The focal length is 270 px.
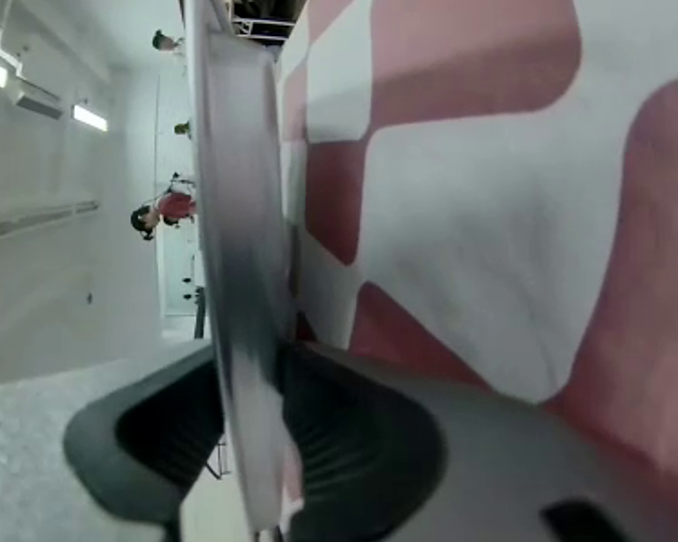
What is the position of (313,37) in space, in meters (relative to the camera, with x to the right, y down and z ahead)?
(-0.009, -0.166, 0.155)

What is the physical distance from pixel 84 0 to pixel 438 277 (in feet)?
14.866

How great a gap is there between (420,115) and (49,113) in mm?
3875

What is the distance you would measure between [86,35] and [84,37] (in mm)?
74

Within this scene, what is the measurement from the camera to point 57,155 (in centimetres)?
250.0

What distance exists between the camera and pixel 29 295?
233.7 cm

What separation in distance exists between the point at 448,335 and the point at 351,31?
0.473ft

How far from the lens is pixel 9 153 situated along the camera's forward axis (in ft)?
5.007

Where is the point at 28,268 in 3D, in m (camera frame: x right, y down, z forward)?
(-4.118, 0.216, 2.257)

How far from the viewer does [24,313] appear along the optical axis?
2220 millimetres

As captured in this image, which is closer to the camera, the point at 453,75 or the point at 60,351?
the point at 453,75

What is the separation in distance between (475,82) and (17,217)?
4.086 meters

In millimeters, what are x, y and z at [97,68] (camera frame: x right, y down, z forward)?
(-3957, -3366, 2613)

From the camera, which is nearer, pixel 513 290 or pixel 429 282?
pixel 513 290

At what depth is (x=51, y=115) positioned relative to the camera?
1.658 metres

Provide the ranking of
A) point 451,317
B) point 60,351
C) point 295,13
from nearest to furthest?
point 451,317
point 295,13
point 60,351

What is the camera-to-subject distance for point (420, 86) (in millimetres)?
83

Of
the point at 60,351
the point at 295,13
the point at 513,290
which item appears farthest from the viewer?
the point at 60,351

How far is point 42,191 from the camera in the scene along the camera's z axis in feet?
7.669

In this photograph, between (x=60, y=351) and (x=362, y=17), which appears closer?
(x=362, y=17)

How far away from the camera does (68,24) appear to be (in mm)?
1536

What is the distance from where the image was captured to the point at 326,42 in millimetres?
139

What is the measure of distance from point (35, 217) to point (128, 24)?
10.392 ft
